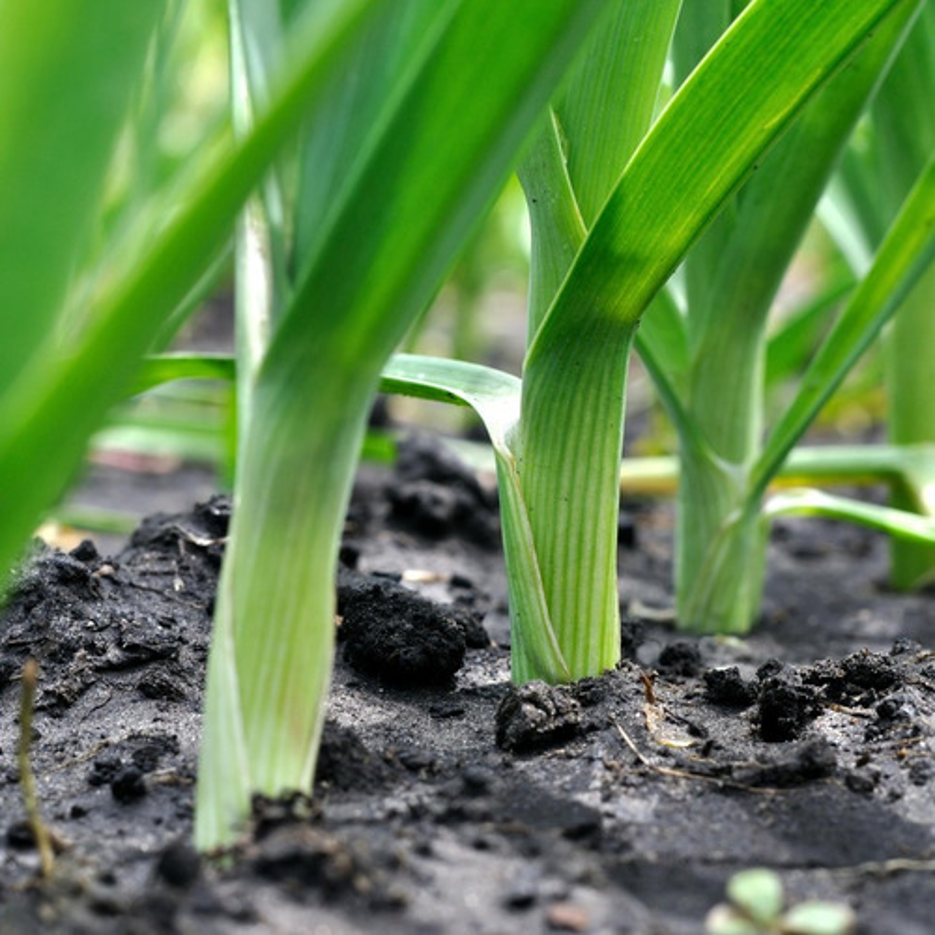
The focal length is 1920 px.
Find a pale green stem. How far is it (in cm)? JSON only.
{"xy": [279, 595], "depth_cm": 45.2}
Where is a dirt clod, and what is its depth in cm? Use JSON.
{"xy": [397, 634], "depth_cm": 58.0}
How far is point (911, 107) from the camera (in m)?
0.717
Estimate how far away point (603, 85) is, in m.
0.527
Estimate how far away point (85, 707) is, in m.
0.562
